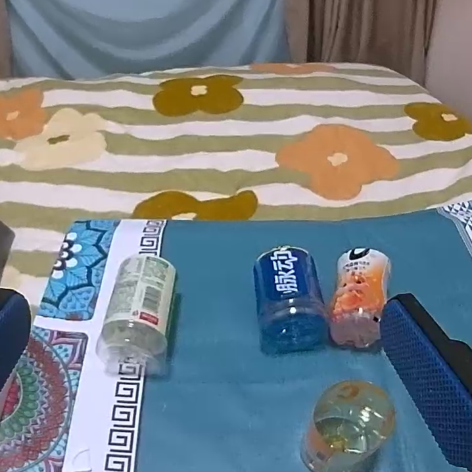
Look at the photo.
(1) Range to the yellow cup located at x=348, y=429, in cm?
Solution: approx. 23.6cm
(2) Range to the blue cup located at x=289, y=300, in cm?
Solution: approx. 35.1cm
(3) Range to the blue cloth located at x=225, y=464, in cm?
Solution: approx. 28.2cm
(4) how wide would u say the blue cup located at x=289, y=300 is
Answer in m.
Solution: approx. 0.060m
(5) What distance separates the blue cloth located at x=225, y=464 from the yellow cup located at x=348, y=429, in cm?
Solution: approx. 11.3cm
